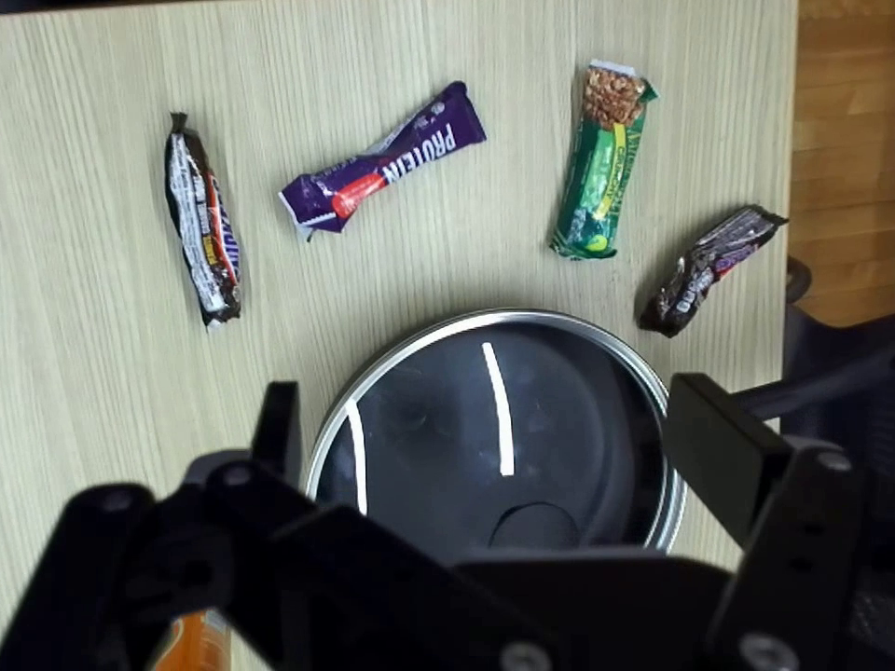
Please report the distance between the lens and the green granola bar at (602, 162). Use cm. 47.0 centimetres
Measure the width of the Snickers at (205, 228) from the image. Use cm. 3.5 centimetres
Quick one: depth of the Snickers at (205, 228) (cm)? 44.0 centimetres
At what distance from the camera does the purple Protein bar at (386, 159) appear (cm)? 43.6 centimetres
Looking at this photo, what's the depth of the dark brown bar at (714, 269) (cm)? 51.7 centimetres
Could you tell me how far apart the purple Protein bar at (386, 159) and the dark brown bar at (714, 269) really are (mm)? 273 millimetres
